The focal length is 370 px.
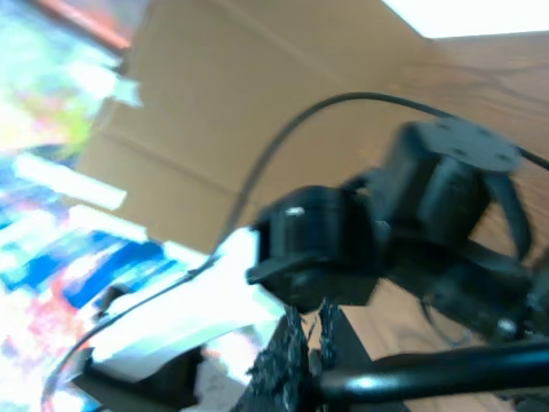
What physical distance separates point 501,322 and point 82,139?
937mm

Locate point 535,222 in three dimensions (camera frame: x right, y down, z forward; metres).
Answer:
(0.360, 0.023, 0.482)

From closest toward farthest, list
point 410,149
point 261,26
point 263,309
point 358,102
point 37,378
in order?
point 410,149, point 263,309, point 261,26, point 358,102, point 37,378

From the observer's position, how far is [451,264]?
24.0 centimetres

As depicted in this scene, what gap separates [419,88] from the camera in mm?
871

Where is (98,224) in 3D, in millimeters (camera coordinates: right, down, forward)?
(-441, 48, 970)

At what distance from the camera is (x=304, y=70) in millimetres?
917

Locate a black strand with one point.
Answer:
(490, 365)

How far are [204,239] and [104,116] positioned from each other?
391mm

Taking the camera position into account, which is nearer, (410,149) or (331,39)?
(410,149)

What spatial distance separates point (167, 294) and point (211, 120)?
68.6 centimetres

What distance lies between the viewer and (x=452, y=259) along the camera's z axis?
24.1 centimetres

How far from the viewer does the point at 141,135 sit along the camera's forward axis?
0.908m

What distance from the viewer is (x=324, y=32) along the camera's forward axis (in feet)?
2.923

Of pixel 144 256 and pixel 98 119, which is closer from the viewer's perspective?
pixel 98 119

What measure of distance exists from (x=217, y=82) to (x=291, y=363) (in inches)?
35.34

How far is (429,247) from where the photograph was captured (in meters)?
0.241

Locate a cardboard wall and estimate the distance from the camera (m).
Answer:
(227,103), 0.914 m

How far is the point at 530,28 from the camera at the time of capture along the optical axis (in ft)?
2.046
